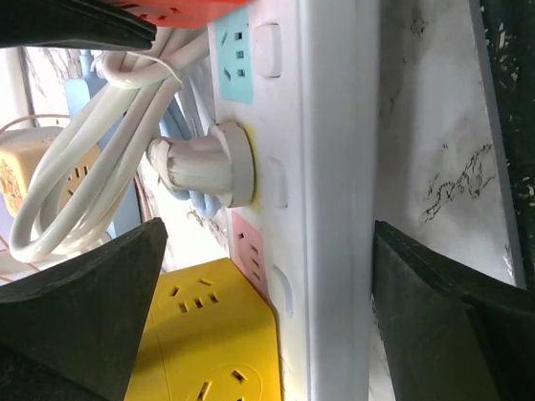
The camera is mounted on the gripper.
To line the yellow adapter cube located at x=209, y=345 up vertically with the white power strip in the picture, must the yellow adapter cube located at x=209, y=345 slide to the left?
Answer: no
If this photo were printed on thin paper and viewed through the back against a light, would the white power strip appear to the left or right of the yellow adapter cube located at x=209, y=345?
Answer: left
